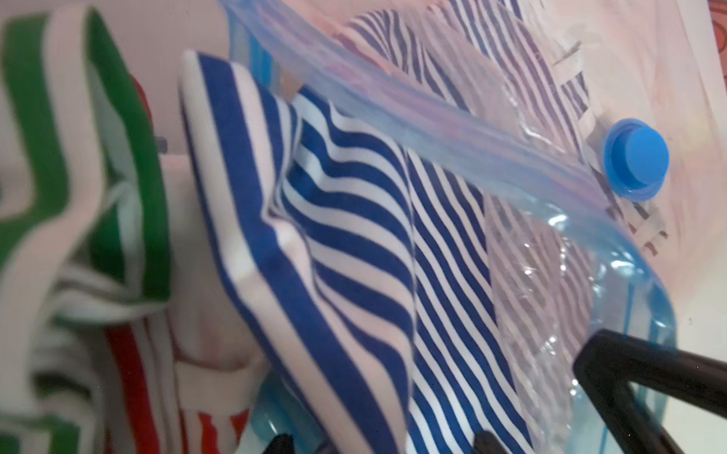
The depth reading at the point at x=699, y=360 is 0.10 m.
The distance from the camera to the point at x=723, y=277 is 0.35 m.
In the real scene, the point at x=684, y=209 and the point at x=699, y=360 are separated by 0.29 m, point to point.
